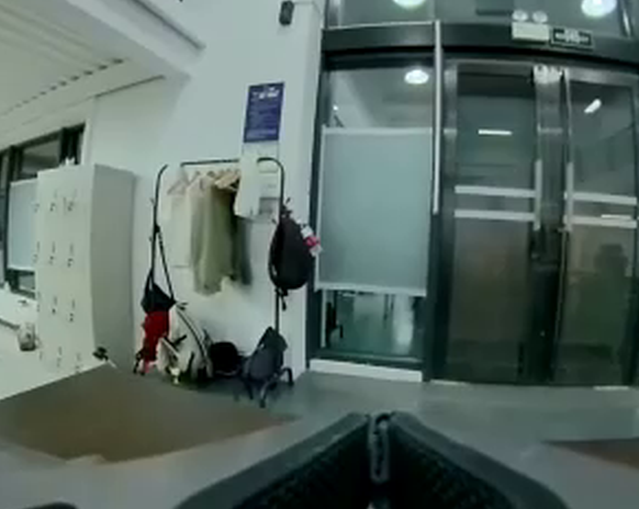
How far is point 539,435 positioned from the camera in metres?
1.43

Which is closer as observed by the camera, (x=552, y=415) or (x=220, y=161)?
(x=552, y=415)

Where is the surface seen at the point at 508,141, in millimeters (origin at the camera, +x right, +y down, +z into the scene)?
(1311, -814, 2026)

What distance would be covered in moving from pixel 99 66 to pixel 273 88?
202.4cm

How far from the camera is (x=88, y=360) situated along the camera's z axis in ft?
7.68

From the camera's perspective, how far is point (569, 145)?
1859 millimetres

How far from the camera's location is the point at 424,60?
2224 millimetres

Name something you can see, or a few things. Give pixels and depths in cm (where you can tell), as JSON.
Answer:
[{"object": "blue sign", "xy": [268, 110], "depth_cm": 229.4}, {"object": "glass doors", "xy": [517, 222]}]

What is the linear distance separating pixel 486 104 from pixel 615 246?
141.0 cm

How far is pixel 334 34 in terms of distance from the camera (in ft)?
7.78

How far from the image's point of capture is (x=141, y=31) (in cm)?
198.9

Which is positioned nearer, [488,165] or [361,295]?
[488,165]

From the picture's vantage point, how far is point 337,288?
99.85 inches

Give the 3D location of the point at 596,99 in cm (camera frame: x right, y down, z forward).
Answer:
(196.5, -115.7, 176.3)

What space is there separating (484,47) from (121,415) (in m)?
2.76

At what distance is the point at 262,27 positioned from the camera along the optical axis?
230.5 centimetres

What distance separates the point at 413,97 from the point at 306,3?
1.10 metres
